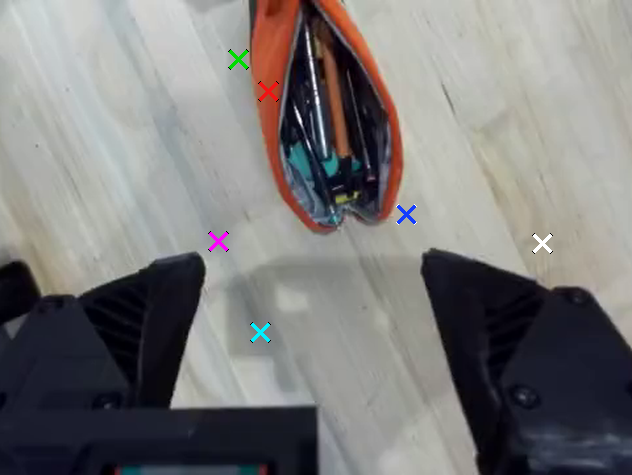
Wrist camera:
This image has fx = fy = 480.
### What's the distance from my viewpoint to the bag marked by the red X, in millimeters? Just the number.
343

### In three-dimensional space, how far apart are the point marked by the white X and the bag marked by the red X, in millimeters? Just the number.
281

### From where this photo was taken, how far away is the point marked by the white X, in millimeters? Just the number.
442

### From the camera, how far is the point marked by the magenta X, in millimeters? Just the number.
433

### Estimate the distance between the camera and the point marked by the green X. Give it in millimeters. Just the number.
429

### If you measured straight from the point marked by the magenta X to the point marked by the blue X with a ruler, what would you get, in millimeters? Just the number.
172

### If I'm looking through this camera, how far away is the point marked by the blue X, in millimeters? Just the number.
438

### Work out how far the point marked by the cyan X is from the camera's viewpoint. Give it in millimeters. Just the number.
437

